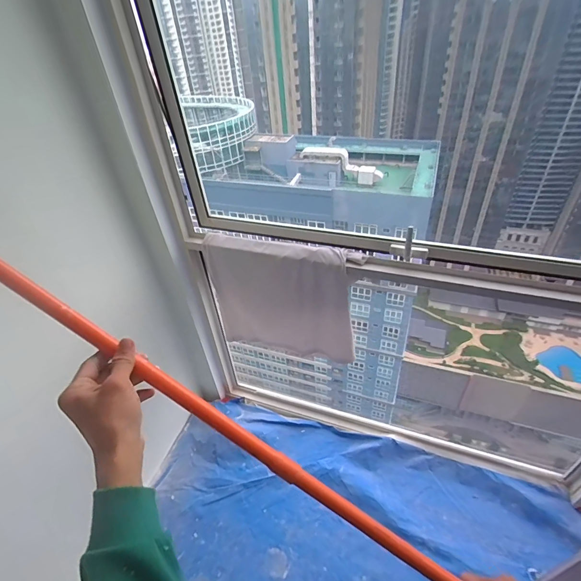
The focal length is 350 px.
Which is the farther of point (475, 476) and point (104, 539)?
point (475, 476)

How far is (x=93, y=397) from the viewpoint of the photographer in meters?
0.354

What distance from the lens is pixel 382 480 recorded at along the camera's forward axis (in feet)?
4.670

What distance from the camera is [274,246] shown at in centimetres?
109.7

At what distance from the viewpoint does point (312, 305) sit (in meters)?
1.208

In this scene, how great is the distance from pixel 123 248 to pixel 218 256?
0.319m

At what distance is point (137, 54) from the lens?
910mm

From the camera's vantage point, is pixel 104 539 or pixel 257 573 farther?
pixel 257 573

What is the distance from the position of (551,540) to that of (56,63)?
2126 mm

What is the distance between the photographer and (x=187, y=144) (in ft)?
3.483

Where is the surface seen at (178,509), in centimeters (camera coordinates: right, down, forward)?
(-44.5, 86.8, 139.8)

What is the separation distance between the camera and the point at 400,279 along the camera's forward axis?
105.0 centimetres

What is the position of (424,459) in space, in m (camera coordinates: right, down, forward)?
(0.552, 0.699, 1.461)

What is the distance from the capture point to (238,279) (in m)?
1.243

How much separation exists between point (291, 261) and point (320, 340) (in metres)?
0.347

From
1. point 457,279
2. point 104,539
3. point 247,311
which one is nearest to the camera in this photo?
point 104,539

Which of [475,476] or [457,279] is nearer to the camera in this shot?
[457,279]

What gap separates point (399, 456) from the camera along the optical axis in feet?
4.826

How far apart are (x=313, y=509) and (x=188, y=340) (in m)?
0.829

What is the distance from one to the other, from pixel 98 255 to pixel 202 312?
42.9 centimetres

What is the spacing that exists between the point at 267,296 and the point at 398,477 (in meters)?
0.912

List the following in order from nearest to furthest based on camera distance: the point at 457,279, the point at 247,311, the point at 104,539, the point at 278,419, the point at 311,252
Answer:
1. the point at 104,539
2. the point at 457,279
3. the point at 311,252
4. the point at 247,311
5. the point at 278,419

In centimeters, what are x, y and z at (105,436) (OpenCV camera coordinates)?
(-18.1, 14.3, 34.6)
